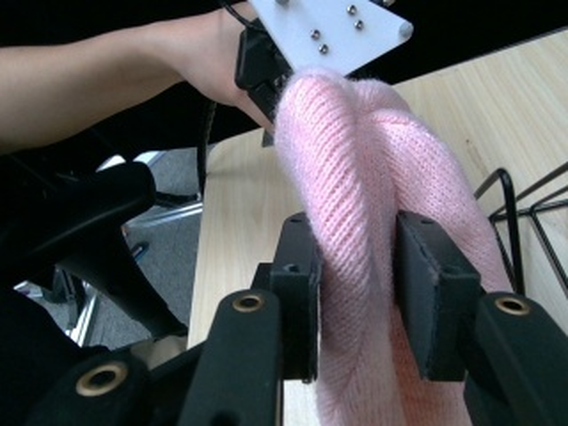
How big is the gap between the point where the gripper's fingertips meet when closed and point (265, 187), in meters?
0.304

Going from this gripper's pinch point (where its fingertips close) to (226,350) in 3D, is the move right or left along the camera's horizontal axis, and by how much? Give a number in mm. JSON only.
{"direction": "left", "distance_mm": 28}

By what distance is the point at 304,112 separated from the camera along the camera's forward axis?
115 mm

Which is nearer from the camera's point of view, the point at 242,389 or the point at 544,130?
the point at 242,389

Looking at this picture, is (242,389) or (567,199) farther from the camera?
(567,199)

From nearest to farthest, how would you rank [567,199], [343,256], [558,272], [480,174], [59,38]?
1. [343,256]
2. [558,272]
3. [567,199]
4. [480,174]
5. [59,38]

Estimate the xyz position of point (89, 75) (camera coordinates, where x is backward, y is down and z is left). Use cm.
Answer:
(-32.0, -10.9, 15.3)

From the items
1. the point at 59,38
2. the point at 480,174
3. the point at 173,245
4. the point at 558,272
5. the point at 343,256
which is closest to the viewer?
the point at 343,256

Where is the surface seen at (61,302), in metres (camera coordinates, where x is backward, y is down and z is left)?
(-1.379, 0.305, 0.753)

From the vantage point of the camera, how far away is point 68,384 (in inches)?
2.16

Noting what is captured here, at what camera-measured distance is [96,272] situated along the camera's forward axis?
1.658ft

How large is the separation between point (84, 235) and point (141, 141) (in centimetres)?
104.3

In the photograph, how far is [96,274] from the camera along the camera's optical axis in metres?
0.508

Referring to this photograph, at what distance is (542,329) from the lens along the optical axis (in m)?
0.059

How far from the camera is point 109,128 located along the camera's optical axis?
1351 mm

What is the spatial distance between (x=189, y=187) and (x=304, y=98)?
4.719 ft

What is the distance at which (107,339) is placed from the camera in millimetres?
1269

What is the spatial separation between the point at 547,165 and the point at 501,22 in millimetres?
905

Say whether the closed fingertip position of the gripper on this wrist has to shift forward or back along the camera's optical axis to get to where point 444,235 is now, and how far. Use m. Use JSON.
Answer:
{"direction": "back", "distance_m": 0.023}

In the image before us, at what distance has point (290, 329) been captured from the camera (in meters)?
0.077

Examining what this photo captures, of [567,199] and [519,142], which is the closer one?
[567,199]

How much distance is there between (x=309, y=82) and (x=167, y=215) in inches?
53.93

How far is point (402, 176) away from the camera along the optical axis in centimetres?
11.2

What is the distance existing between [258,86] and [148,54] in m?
0.120

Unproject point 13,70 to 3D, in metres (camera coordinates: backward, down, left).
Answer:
(-0.339, -0.118, 0.222)

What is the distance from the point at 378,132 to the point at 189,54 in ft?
0.648

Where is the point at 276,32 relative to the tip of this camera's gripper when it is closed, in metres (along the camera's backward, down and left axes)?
(-0.057, -0.085, 0.022)
